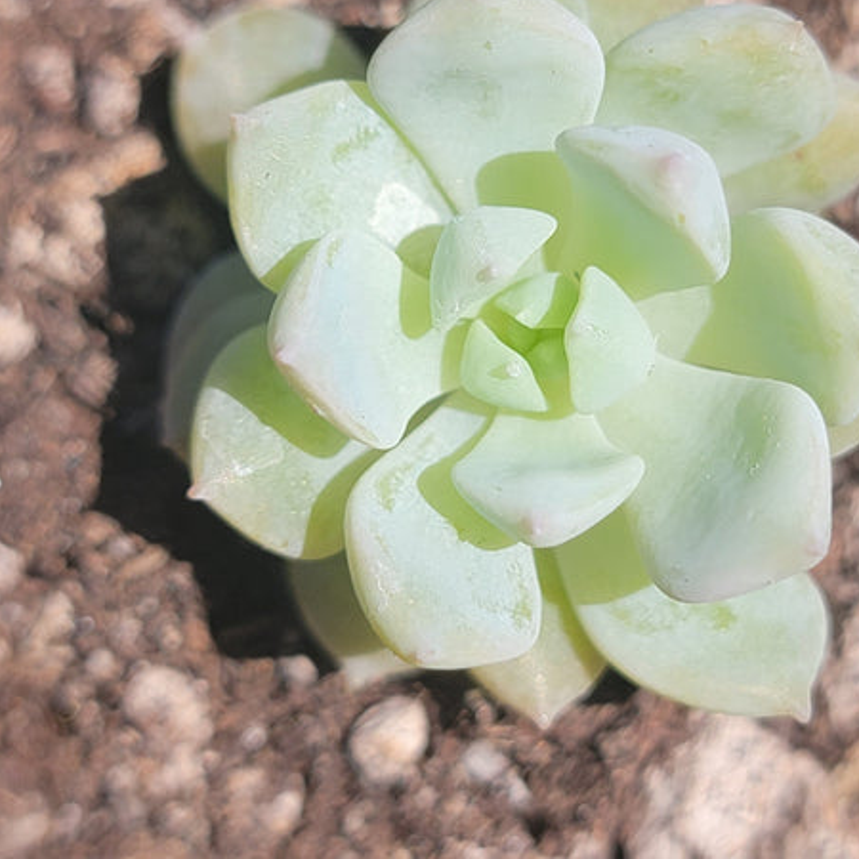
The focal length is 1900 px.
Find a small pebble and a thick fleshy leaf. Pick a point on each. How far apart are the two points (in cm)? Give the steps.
Small pebble: at (390, 741), depth ≈ 16.1 cm
Thick fleshy leaf: at (438, 554), depth ≈ 14.3 cm
Offset in the image plane ≈ 1.8 cm
Depth offset = 16.1 − 14.3 = 1.8 cm
Total distance = √(offset in the image plane² + depth offset²) = √(1.8² + 1.8²) = 2.5 cm
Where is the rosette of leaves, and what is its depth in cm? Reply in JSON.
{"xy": [544, 319], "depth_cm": 15.1}
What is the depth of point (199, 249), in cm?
16.9
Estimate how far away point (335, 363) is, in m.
0.14
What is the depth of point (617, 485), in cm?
13.9
